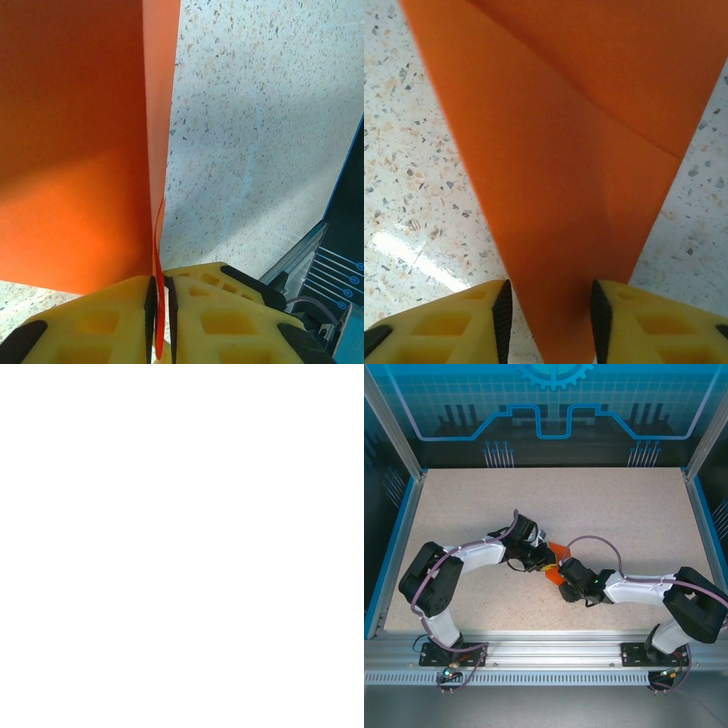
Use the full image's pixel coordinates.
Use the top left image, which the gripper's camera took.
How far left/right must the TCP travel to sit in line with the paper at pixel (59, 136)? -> For the paper at pixel (59, 136): 3.7 centimetres to the left.
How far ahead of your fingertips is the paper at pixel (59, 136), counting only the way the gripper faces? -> The paper at pixel (59, 136) is 3.3 centimetres ahead.
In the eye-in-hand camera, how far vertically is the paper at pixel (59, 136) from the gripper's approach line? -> 3.9 centimetres up in the tool frame.
